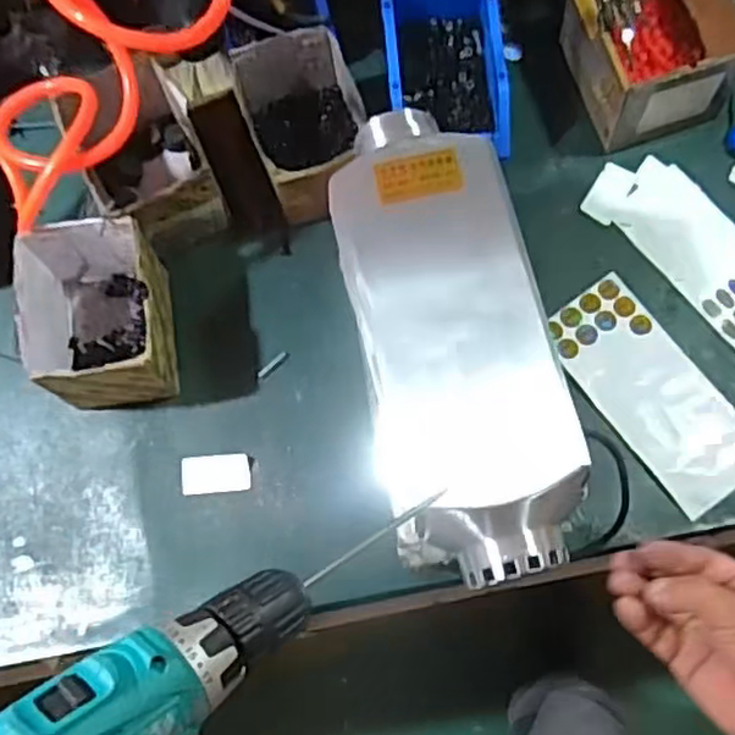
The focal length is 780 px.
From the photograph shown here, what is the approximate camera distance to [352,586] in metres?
0.67

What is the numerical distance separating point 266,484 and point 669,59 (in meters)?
0.61

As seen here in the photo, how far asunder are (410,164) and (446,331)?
0.14m

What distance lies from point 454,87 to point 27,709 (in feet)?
2.41

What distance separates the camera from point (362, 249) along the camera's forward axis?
603 mm

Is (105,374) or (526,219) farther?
(526,219)

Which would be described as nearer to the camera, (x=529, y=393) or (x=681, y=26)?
(x=529, y=393)

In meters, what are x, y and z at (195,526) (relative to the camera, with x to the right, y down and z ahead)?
(-0.162, 0.157, 0.753)

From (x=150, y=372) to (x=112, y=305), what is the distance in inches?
5.70

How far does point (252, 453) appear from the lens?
2.539ft

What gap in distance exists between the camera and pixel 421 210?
0.61 m

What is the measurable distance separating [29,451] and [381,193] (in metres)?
0.44

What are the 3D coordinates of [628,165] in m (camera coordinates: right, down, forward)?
(0.275, -0.206, 0.834)

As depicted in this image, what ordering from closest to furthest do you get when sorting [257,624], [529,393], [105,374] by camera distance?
[257,624] < [529,393] < [105,374]

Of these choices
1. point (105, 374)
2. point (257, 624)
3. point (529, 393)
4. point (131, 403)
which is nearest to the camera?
point (257, 624)

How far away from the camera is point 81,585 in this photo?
74.6 cm

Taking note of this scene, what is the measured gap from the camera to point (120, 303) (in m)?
0.84

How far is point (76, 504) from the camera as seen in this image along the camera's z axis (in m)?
0.77

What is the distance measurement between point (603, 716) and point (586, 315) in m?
0.42

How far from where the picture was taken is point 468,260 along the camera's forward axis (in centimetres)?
59.0

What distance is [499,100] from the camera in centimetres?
80.6

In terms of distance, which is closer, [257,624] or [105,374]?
[257,624]

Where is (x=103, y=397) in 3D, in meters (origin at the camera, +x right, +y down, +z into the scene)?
(-0.241, 0.033, 0.751)
